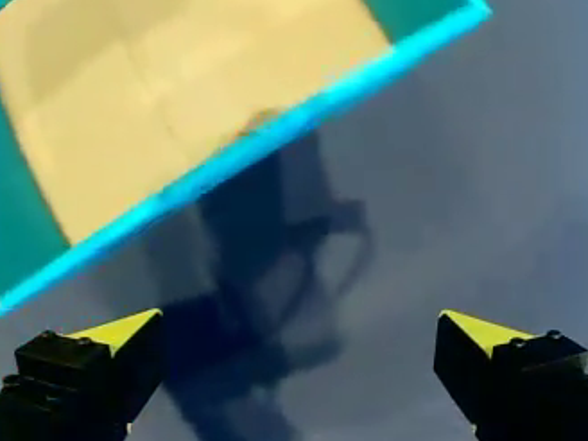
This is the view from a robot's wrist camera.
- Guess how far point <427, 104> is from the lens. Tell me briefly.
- Point <427, 104> lies at roughly 33 cm from the camera.
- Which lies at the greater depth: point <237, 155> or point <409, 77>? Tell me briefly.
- Given point <237, 155> and point <409, 77>, the farther one from the lens is point <409, 77>.
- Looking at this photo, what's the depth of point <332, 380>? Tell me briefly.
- Point <332, 380> lies at roughly 36 cm from the camera.
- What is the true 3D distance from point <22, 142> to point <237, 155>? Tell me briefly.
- Point <237, 155> lies at a distance from point <22, 142> of about 27 cm.
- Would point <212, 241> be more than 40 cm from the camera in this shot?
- no
